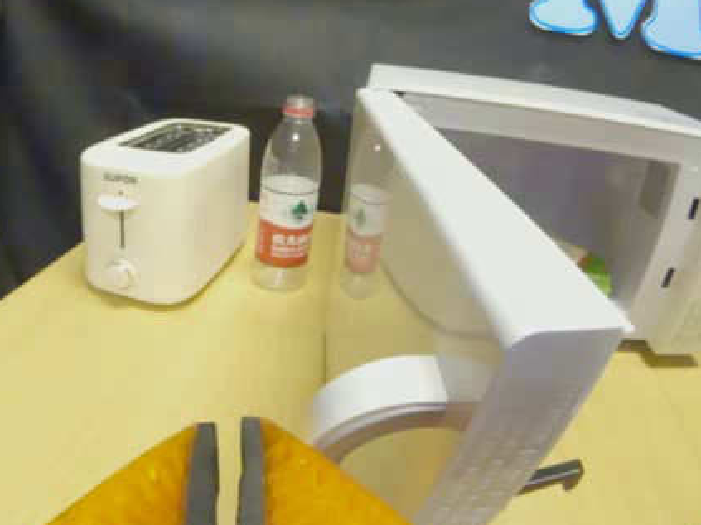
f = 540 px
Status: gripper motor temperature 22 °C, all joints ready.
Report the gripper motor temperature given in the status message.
22 °C
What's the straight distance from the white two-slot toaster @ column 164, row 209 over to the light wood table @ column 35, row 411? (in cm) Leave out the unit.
24.3
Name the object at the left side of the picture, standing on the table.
A white toaster
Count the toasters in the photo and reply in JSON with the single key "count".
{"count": 1}
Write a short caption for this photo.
Open microwave and kitchen items on a table
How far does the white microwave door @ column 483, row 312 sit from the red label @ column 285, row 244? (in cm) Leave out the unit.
45.4
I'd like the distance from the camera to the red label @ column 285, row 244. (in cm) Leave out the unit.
58.8
